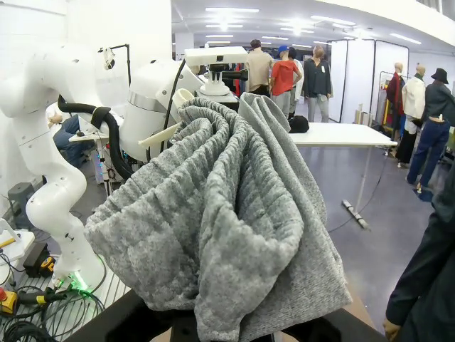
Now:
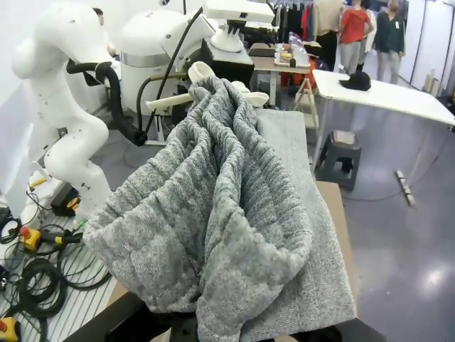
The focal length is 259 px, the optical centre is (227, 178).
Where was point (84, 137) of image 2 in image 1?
[66, 185]
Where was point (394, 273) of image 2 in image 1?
[365, 289]
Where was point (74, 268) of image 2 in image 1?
[61, 328]
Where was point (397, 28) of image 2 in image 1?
[323, 71]
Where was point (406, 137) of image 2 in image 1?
[345, 170]
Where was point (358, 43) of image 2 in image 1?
[288, 93]
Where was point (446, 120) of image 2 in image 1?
[384, 143]
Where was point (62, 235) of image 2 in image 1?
[43, 293]
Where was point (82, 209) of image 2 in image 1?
[62, 264]
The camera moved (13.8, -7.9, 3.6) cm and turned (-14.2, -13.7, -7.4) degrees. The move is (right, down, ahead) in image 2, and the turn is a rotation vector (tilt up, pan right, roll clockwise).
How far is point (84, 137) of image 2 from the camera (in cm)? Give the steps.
Same point in image 1: (66, 185)
Lens distortion: too large to triangulate
Depth ≈ 69.1 cm
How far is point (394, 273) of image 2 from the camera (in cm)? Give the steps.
Same point in image 1: (365, 289)
Lens distortion: too large to triangulate
Depth ≈ 140.4 cm
